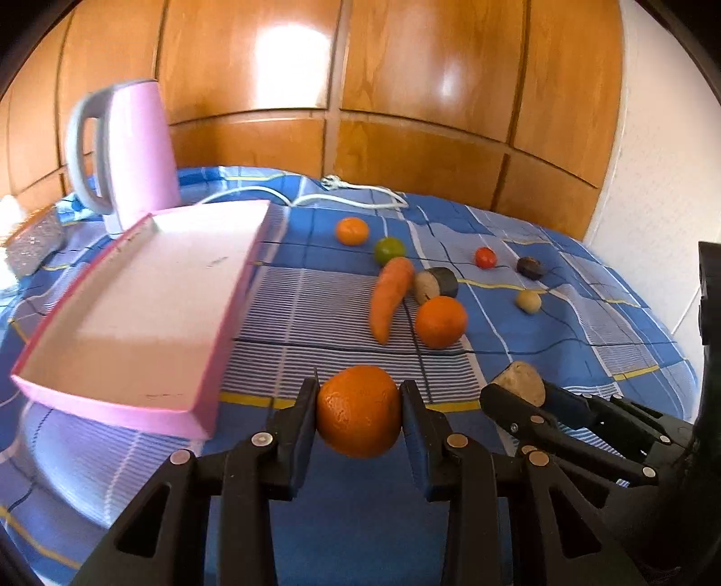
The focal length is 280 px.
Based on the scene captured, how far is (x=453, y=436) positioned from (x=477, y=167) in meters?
0.604

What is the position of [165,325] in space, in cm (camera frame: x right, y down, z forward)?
(-14.8, 1.0, 17.6)

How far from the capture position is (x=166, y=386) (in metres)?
0.136

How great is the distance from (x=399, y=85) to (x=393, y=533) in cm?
61.1

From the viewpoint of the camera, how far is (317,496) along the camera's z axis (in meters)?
0.106

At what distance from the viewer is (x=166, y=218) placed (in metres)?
0.299

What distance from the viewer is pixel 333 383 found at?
0.106 metres

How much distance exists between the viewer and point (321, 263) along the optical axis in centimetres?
27.6

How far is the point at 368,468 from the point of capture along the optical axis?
0.399 feet

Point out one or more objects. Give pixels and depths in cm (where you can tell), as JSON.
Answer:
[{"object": "red tomato", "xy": [485, 257], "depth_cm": 31.5}, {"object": "pink tray", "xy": [149, 307], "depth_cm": 18.8}, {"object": "pale ball", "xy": [528, 301], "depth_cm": 24.9}, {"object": "white cable", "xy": [358, 203]}, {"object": "pink kettle", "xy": [131, 149]}, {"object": "green fruit", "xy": [389, 250], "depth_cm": 27.6}]

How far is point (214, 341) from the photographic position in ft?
0.434

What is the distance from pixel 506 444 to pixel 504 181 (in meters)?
0.600

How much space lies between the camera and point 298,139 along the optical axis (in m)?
0.450

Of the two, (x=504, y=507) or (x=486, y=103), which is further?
(x=486, y=103)

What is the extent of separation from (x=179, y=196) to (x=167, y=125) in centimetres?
12.5

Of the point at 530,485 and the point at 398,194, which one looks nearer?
the point at 530,485

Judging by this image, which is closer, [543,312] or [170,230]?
[543,312]

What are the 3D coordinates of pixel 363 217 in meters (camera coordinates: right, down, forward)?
(0.008, -0.135, 0.375)
